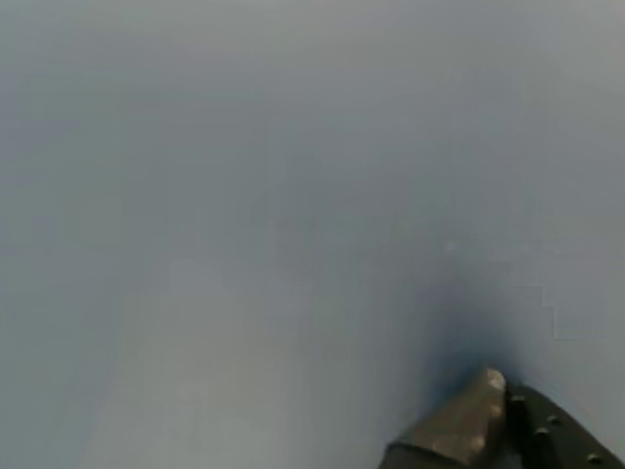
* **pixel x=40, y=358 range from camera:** 14.9 cm
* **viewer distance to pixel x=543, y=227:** 12.5 cm
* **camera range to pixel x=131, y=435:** 14.3 cm
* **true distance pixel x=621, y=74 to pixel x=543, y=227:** 4.2 cm
